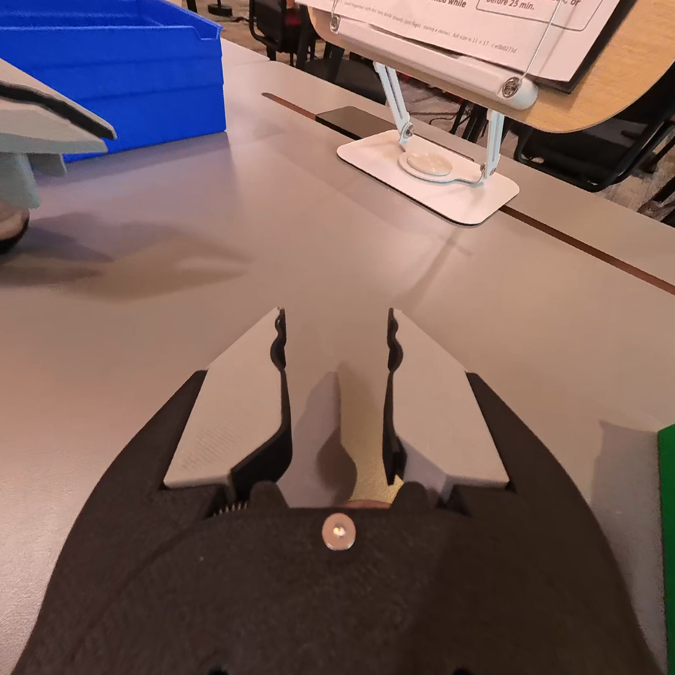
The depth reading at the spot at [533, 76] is 0.210 m.
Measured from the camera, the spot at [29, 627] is 0.113 m away.
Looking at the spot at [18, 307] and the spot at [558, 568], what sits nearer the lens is the spot at [558, 568].
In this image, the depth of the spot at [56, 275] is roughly 0.217 m.
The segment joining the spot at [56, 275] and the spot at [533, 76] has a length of 0.389 m.
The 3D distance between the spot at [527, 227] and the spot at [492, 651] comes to 0.411 m.
